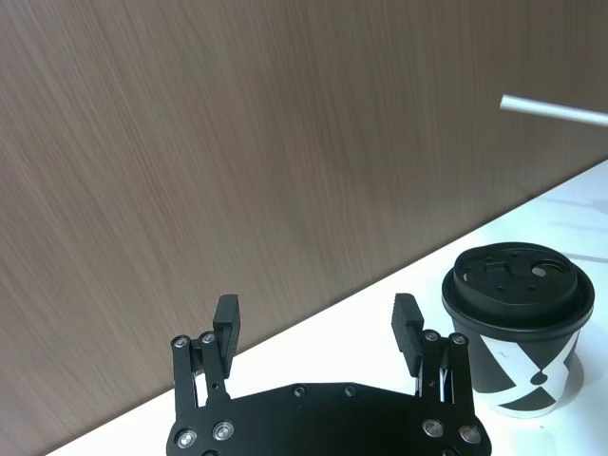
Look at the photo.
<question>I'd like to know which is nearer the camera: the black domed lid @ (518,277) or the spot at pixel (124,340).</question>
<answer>The nearer one is the black domed lid @ (518,277).</answer>
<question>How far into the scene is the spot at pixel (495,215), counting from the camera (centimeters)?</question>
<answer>Maybe 52.0 centimeters.</answer>
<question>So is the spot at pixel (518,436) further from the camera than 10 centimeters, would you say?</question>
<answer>yes</answer>
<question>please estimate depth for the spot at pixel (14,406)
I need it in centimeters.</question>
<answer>32.8 centimeters.</answer>
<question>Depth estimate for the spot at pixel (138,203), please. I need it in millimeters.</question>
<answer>320 millimeters or so.</answer>
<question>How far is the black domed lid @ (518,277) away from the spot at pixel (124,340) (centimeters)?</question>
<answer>I get 33.5 centimeters.</answer>
